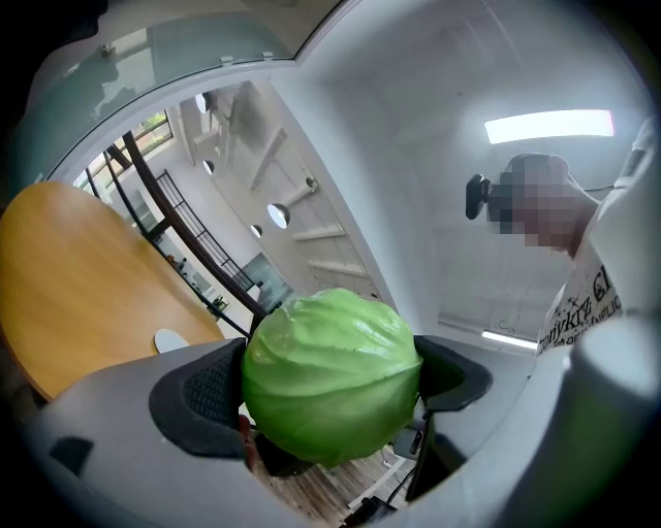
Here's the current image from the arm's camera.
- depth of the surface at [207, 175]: 16.2 feet
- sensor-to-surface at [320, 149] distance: 4.1 feet
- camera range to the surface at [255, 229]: 17.8 feet
